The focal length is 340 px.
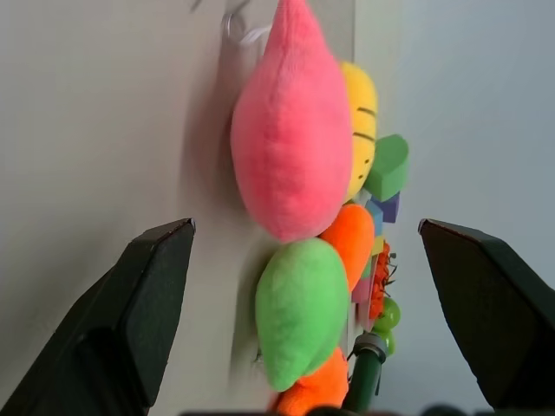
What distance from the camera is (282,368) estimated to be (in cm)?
20.2

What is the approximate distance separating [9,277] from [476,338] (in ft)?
0.363

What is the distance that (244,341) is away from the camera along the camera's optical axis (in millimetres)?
203

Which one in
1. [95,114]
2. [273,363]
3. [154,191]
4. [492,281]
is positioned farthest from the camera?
[273,363]

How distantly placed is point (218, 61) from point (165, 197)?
0.063m

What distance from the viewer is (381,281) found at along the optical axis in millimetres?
622

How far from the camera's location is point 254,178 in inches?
5.59

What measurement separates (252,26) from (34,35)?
108 mm

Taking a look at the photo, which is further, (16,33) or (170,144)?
(170,144)

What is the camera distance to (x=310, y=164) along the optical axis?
13.9 cm

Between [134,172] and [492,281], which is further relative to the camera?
[134,172]

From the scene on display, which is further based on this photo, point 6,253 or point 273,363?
point 273,363

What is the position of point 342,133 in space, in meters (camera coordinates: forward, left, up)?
(0.154, -0.029, 0.034)

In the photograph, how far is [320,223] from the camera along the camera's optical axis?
156mm

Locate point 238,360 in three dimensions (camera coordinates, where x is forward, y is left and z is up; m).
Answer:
(0.198, 0.023, -0.089)

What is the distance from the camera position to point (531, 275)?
0.067 m

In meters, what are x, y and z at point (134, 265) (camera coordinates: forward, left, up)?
(0.071, 0.030, -0.012)

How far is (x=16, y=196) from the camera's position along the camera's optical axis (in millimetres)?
81

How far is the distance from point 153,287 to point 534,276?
77 mm

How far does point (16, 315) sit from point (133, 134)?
0.195ft

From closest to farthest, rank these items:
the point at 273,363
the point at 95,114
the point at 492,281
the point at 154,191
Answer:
the point at 492,281 → the point at 95,114 → the point at 154,191 → the point at 273,363

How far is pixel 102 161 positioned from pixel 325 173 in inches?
3.40

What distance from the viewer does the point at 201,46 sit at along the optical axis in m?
0.132
